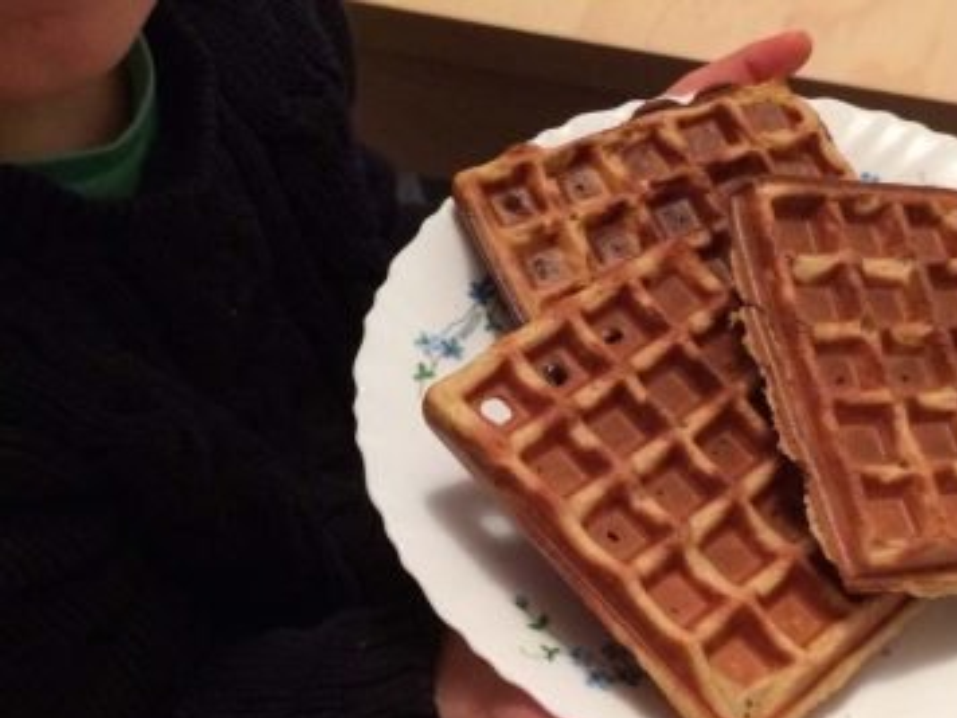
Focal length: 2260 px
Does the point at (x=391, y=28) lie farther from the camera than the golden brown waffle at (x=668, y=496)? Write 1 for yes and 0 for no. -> 1
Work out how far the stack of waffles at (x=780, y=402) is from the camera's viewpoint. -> 680 mm
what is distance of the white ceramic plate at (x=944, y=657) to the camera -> 654 mm
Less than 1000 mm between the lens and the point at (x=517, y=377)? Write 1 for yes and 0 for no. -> 1
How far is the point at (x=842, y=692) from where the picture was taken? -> 647 mm
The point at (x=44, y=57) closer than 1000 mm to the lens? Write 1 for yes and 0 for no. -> 1
